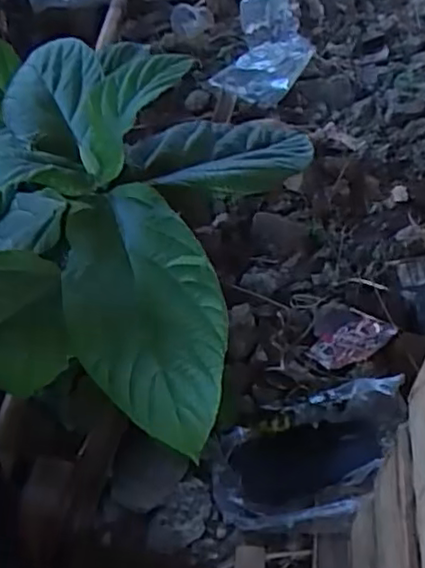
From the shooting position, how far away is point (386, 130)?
46.07 inches

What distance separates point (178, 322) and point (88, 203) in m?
0.125

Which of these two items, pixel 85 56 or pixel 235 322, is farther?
pixel 235 322

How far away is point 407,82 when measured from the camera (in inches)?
49.39

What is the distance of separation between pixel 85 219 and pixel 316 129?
0.776 m

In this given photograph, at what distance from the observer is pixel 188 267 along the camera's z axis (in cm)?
49.0

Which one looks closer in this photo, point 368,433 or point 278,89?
point 368,433

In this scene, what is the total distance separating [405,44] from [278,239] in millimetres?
611

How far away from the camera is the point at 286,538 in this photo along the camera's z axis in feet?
2.345

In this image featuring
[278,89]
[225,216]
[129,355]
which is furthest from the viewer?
[278,89]

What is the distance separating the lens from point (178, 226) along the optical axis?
0.502 metres

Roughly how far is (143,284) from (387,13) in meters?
1.232

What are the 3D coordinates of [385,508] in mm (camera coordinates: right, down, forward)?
(142, 184, 539)

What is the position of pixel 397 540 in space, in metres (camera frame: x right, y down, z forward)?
(0.140, 0.194, 0.496)

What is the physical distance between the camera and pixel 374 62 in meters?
1.319

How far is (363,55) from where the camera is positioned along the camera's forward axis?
53.06 inches

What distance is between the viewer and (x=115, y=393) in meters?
0.509

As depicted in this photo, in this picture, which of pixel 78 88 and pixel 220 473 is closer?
pixel 78 88

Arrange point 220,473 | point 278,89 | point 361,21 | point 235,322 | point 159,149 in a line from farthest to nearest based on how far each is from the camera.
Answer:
point 361,21
point 278,89
point 235,322
point 220,473
point 159,149

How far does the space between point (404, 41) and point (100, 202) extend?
1066mm

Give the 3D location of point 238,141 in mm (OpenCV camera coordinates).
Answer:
(26, -143, 656)

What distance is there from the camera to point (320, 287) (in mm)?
970

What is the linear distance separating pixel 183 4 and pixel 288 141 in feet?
2.919
